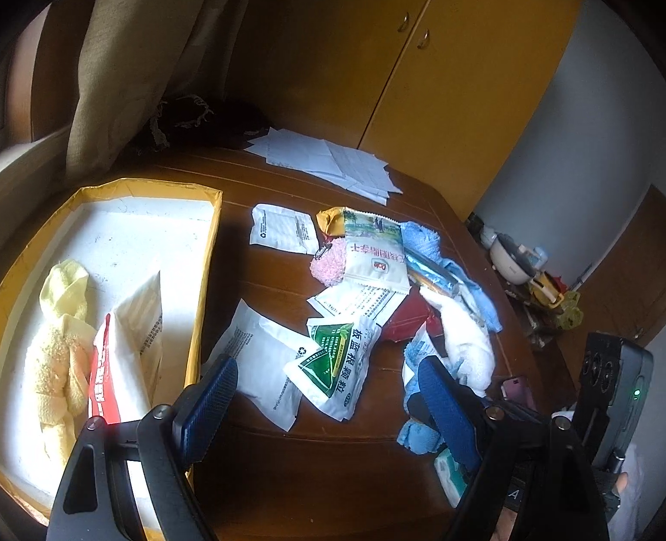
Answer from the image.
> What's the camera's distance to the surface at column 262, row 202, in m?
It's roughly 0.340 meters from the lens.
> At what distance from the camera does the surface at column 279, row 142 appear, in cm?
Its depth is about 53.9 centimeters.
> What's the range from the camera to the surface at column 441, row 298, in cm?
25.1 centimeters from the camera.
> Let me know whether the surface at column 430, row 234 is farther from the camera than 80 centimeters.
no
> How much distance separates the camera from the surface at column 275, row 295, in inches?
Close to 9.3 inches.
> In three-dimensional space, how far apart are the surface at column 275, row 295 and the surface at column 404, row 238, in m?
Close to 0.186 meters.
